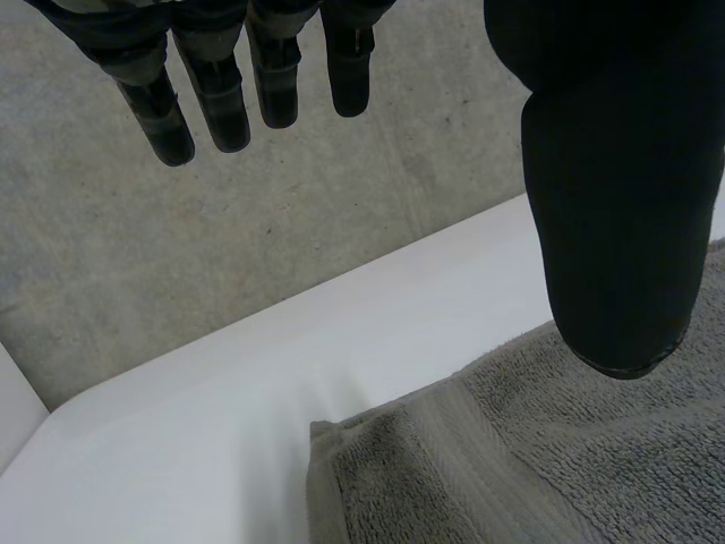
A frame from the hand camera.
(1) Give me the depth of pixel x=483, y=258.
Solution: 514 mm
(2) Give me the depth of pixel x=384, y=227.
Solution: 675 mm
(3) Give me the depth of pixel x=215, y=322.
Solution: 628 mm
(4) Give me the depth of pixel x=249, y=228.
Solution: 618 mm
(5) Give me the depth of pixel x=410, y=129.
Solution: 657 mm
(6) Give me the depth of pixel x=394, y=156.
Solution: 658 mm
